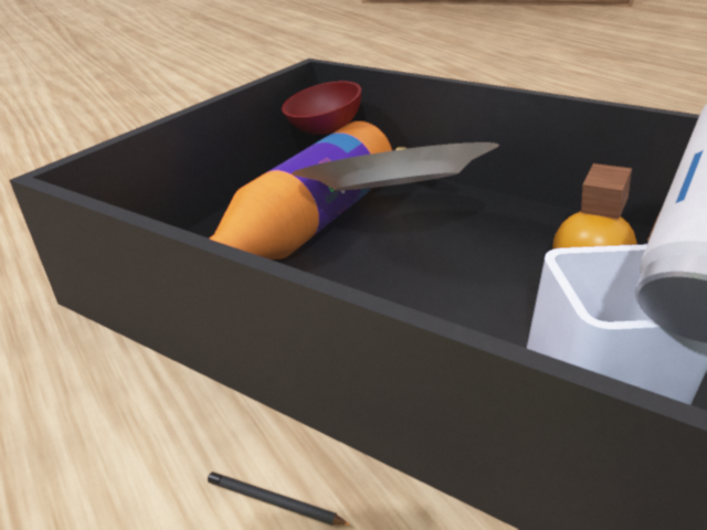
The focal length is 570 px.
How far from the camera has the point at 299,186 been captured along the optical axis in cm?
52.5

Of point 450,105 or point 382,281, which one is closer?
point 382,281

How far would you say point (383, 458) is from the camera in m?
0.36

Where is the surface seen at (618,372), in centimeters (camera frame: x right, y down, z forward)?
(16.3, 6.6, 35.0)

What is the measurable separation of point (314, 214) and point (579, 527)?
337 millimetres

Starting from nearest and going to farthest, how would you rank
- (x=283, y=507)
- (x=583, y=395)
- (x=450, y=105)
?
(x=583, y=395) → (x=283, y=507) → (x=450, y=105)

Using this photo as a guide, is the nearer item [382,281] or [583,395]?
[583,395]

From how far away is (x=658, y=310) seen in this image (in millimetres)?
318

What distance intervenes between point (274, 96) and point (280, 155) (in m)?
0.07

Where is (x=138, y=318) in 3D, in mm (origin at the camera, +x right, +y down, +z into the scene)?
(-164, 41, 435)

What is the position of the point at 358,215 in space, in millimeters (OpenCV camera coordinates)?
(5, -53, 617)

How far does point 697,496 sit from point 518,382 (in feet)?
0.28

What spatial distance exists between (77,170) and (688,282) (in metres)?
0.45

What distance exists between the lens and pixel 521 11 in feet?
5.05

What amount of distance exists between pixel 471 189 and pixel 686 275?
0.39m

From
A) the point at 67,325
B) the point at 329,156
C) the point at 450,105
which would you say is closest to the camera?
the point at 67,325

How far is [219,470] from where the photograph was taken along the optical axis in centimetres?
35.6

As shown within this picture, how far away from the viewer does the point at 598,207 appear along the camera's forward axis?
1.532 ft

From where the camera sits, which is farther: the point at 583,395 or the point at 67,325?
the point at 67,325

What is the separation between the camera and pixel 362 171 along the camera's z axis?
432 millimetres

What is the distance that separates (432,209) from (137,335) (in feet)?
1.09

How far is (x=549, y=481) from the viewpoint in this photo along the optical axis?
0.29 metres

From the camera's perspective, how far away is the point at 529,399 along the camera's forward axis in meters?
0.27
